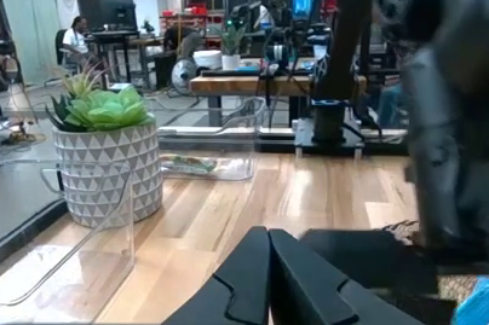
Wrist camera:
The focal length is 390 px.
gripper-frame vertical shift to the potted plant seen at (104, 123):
4 centimetres down
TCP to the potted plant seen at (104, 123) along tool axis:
36 centimetres
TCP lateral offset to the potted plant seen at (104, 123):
17 centimetres to the left
